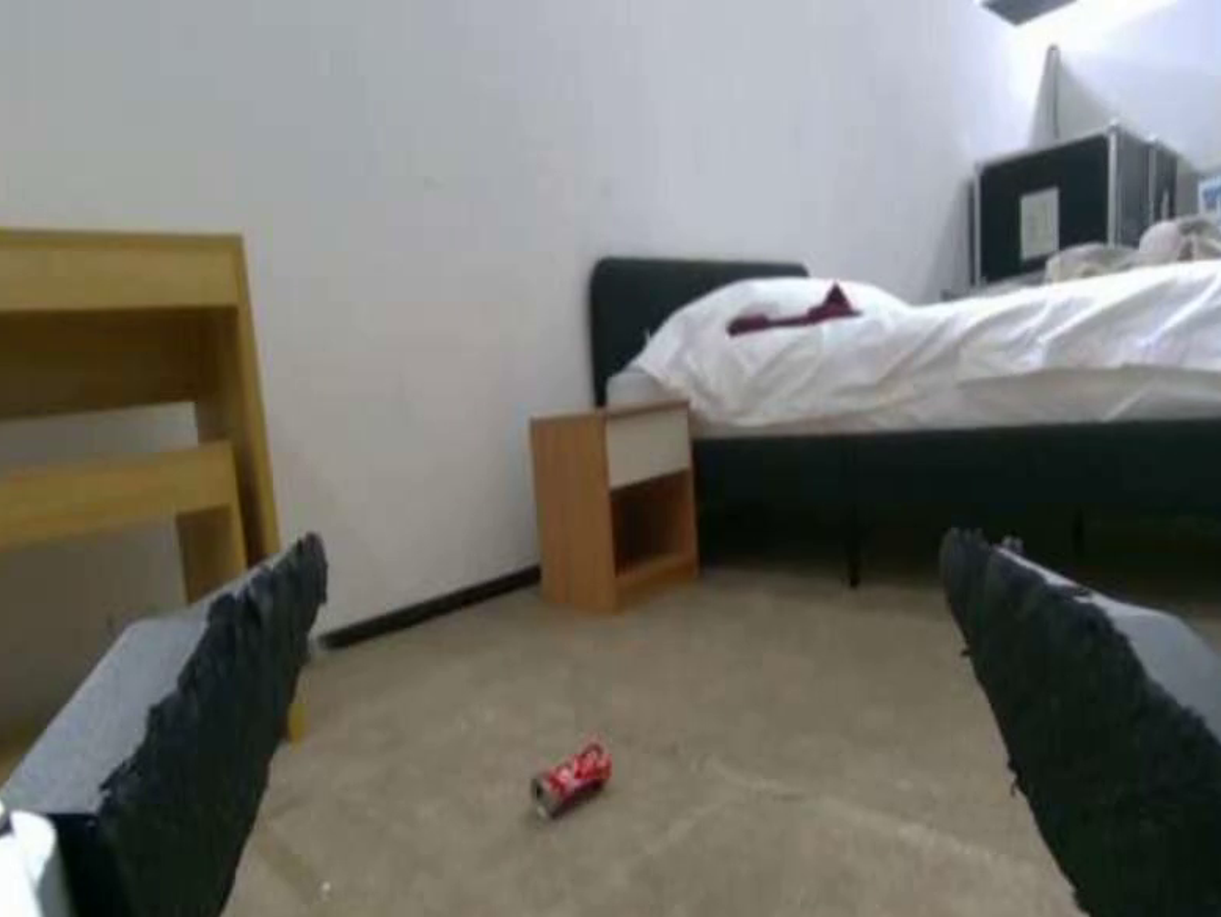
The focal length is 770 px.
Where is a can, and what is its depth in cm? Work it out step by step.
Position in the image: (576, 779)
Edges: (534, 803), (610, 758)
Size in the image = sqrt((610 - 534)^2 + (803 - 758)^2) = 88 px
True size ≈ 14.1 cm
Distance from the camera = focal length * true size / size in the image = 770 * 14.1 / 88 = 123.4 cm
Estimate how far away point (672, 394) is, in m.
2.56
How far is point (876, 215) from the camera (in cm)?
427.5
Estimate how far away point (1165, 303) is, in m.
1.63
